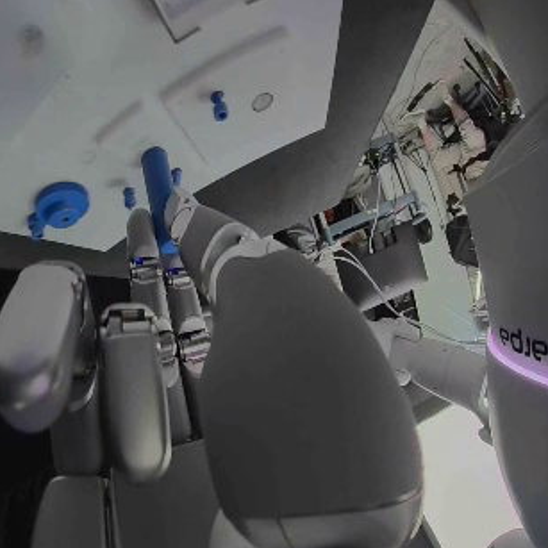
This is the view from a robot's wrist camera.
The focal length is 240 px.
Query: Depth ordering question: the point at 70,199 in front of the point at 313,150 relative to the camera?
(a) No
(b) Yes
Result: b
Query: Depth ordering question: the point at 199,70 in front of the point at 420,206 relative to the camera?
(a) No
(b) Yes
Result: b
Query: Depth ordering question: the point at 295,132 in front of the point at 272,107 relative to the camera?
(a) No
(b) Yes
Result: a
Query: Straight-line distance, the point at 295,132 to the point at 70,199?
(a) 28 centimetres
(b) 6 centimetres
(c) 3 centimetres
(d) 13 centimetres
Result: a
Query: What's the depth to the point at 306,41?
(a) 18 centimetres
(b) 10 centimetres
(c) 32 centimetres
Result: a
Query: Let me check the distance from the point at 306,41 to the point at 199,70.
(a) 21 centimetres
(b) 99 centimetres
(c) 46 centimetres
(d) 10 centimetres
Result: d
